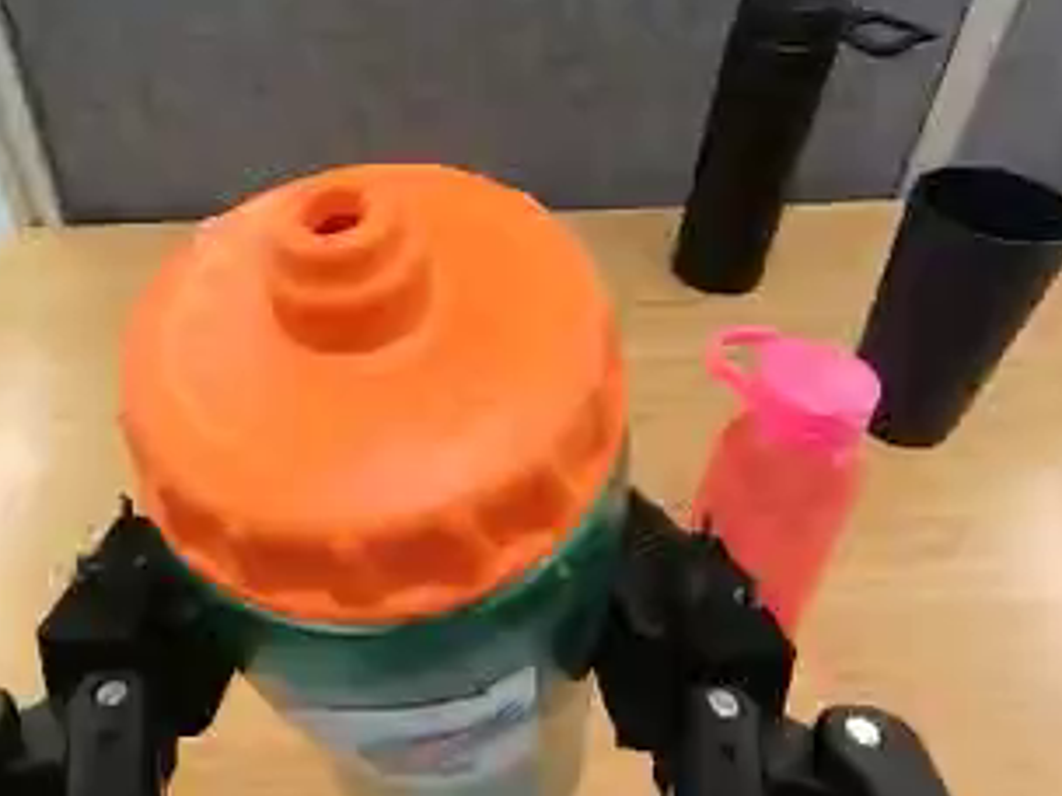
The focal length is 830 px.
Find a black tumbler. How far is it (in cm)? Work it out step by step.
Pixel: (937, 319)
Opposite edges: (889, 264), (1010, 340)
Apparent span = sqrt((1010 - 889)^2 + (340 - 264)^2) = 143 px
Physical span ≈ 7.8 cm
Distance from the camera = focal length * physical span / apparent span = 830 * 7.8 / 143 = 45.3 cm
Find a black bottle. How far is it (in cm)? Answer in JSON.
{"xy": [798, 15], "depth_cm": 54.2}
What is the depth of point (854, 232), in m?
0.76
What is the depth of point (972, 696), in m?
0.41
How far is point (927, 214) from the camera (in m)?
0.46
